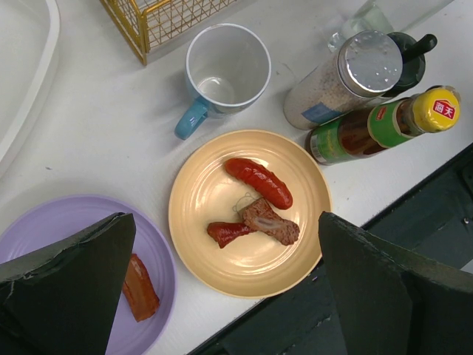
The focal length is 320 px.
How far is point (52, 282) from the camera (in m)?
0.08
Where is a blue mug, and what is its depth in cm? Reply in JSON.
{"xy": [227, 62], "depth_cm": 36.1}
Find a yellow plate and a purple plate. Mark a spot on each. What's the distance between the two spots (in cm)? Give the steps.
Yellow plate: pixel (253, 269), depth ~ 39.1 cm
Purple plate: pixel (68, 214), depth ~ 35.7 cm
Offset across the image ~ 22.1 cm
Depth offset = 39.1 - 35.7 = 3.4 cm
Straight-line distance = sqrt(offset across the image**2 + depth offset**2) = sqrt(22.1**2 + 3.4**2) = 22.4 cm
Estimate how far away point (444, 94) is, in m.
0.24
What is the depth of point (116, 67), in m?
0.39
